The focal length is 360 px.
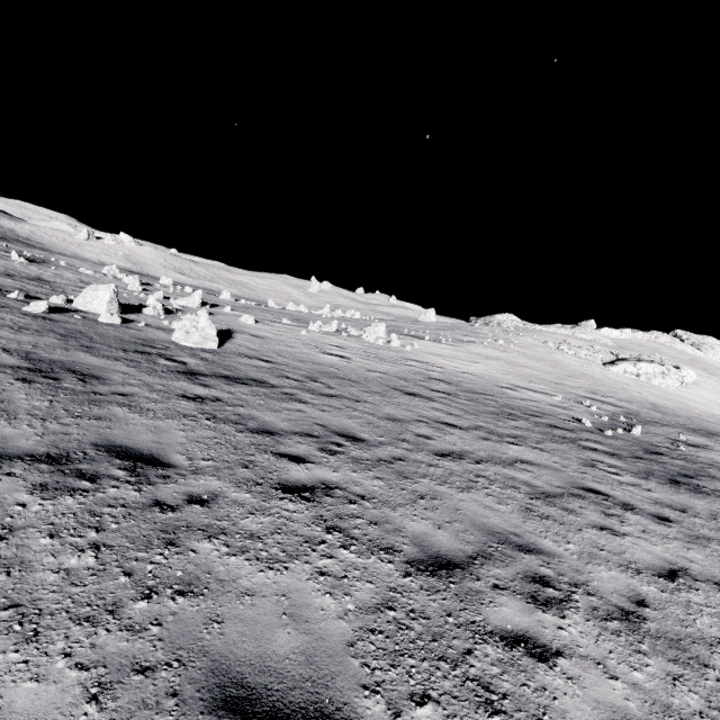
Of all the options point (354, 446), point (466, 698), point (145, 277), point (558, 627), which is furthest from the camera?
point (145, 277)

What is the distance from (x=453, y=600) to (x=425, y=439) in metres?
5.33

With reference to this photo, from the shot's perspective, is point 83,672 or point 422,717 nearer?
point 83,672

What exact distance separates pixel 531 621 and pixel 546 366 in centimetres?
3402

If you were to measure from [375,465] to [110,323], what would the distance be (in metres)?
12.8

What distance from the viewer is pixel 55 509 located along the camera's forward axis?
3.77m

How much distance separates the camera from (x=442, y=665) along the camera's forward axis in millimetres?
3107

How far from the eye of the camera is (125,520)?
3863mm

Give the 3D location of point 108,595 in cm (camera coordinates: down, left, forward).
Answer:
(194, 207, 297)

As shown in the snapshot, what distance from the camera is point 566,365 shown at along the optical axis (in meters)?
37.3

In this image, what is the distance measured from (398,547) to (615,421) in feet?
59.5

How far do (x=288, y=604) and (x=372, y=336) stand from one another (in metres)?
23.7

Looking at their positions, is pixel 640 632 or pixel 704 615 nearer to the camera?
pixel 640 632

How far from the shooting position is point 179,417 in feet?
22.5

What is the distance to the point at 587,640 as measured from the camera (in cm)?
381

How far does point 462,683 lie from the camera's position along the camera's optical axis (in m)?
2.99

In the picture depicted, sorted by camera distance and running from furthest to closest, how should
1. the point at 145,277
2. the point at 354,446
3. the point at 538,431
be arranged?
the point at 145,277
the point at 538,431
the point at 354,446

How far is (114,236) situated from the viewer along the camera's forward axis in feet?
253

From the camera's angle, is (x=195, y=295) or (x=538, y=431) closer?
(x=538, y=431)

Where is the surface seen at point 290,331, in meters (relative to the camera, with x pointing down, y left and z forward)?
(-1.93, 4.65, 24.20)

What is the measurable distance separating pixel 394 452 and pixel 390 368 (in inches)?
431

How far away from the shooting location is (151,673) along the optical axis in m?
2.48

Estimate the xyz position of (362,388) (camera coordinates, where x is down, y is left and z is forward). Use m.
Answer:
(1.04, -0.10, 13.05)
